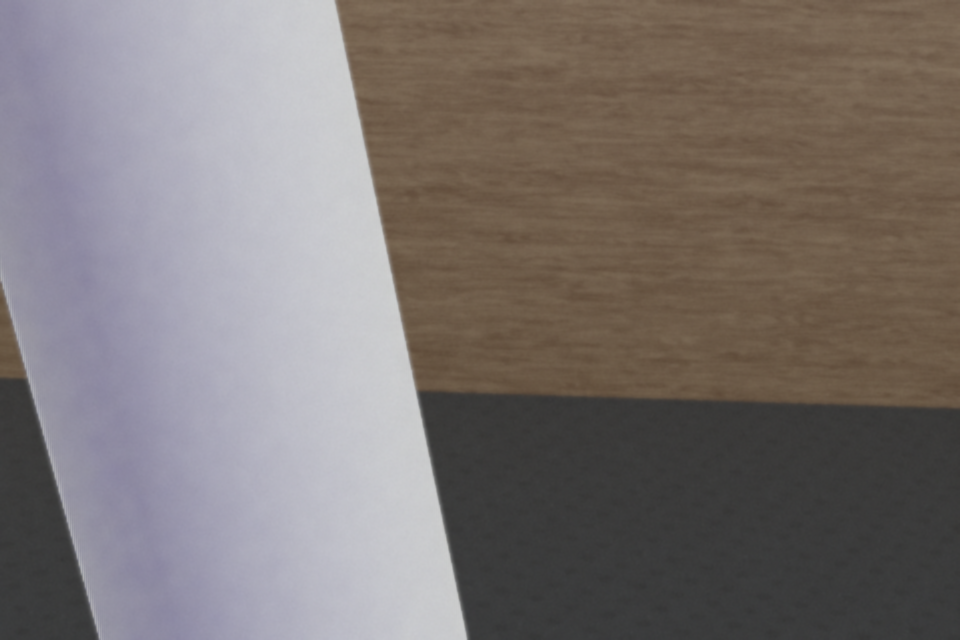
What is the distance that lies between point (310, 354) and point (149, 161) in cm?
5.1

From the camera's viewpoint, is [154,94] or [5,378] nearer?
[154,94]

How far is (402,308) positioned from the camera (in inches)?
141.63

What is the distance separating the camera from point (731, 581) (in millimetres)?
2865

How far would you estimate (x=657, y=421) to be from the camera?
3.50 metres

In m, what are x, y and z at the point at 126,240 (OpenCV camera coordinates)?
(-0.067, -0.015, 0.395)

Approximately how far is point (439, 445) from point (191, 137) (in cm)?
299.4

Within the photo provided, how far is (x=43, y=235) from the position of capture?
0.40m

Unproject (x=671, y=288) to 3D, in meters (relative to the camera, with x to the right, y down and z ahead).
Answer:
(0.327, -0.054, 3.552)

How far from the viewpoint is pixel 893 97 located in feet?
11.26

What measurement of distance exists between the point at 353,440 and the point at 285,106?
70mm

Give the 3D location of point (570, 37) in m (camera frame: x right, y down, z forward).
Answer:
(0.150, -0.468, 3.441)

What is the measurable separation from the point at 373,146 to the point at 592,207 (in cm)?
38.5

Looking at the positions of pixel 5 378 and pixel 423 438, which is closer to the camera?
pixel 423 438

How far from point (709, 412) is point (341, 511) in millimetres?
3149

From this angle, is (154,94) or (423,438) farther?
(423,438)

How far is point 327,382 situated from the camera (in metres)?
0.41

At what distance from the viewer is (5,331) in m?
3.66

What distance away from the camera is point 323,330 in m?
0.41

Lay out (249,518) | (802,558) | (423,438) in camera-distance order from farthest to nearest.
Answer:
(802,558), (423,438), (249,518)

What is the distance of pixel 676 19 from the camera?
134.65 inches

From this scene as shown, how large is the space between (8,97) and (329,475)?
0.10 meters

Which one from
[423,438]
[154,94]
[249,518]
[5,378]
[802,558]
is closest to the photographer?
[154,94]
